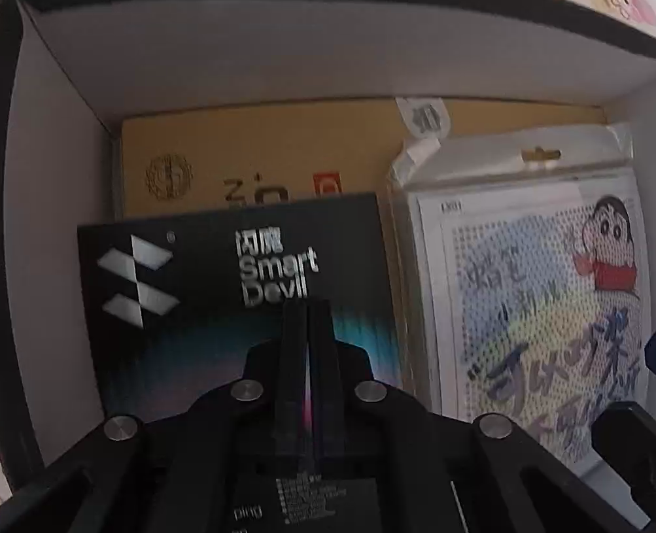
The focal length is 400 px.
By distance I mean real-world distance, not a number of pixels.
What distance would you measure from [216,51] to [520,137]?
146 mm

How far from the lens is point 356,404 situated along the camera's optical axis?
81 mm

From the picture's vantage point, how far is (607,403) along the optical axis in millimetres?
178

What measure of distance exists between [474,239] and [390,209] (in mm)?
35

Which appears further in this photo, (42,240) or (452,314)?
(452,314)

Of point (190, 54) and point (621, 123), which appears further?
point (621, 123)

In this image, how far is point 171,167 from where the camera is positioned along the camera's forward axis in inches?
5.07

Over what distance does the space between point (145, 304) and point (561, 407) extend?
0.186 meters

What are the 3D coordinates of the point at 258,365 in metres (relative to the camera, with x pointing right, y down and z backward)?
(-0.016, 0.024, -0.093)

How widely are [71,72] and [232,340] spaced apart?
9.2cm

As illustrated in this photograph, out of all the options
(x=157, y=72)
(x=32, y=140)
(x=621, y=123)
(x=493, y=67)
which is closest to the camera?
(x=32, y=140)

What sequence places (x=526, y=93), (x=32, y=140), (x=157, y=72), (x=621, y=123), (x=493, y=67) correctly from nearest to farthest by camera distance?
(x=32, y=140) < (x=157, y=72) < (x=493, y=67) < (x=526, y=93) < (x=621, y=123)

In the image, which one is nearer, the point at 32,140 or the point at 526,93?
the point at 32,140

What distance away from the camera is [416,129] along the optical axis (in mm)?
157

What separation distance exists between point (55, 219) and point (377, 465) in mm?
100

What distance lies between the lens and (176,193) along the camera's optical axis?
0.423 ft

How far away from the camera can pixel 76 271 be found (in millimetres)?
105

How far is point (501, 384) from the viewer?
0.503 feet

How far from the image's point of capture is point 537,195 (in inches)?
6.26

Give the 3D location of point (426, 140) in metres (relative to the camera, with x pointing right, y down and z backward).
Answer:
(0.040, -0.049, -0.153)

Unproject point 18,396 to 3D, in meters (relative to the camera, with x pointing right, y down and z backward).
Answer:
(-0.063, 0.030, -0.063)

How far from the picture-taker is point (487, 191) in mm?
152

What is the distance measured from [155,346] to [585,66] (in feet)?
0.636
